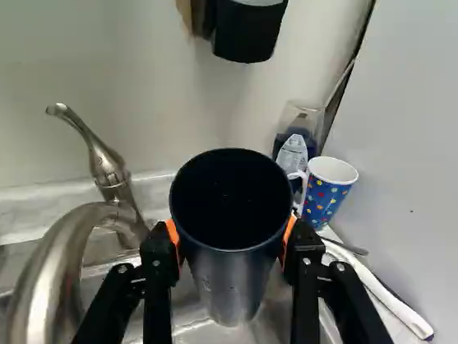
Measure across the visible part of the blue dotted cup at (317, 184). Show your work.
Real size ≈ 13.0 cm
Endpoints: (298, 211), (336, 158)
Apparent size = sqrt((336 - 298)^2 + (211 - 158)^2) = 65 px
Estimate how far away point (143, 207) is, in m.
0.438
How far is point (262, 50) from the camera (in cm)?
25.6
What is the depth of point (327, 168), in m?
0.372
